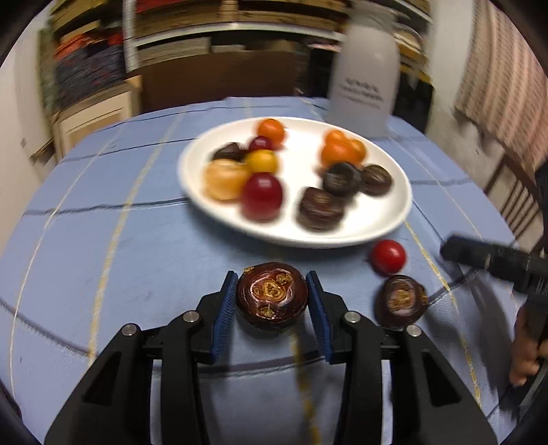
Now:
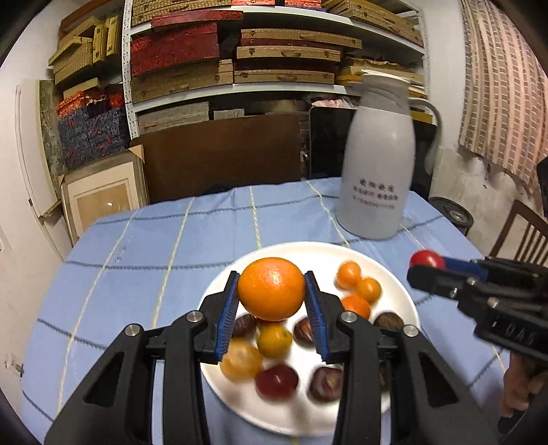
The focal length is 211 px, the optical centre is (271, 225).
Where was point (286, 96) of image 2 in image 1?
[285, 37]
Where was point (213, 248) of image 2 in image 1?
[206, 128]
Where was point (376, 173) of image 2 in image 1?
[361, 74]
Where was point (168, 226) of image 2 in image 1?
[163, 121]
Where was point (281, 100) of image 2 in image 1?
[280, 40]
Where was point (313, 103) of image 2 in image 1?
[311, 45]
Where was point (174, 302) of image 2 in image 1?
[164, 161]
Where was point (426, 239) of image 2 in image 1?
[411, 149]
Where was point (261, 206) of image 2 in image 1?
[254, 106]
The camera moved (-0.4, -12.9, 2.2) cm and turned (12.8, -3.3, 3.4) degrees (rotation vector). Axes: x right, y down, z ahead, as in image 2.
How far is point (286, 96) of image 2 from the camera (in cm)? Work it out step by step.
Match in image 1: (285, 37)
Lens distortion: too large to triangulate
Estimated depth ~ 98.7 cm
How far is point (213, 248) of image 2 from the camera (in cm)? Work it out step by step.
Match in image 1: (206, 128)
Lens distortion: too large to triangulate
Estimated depth ~ 36.0 cm
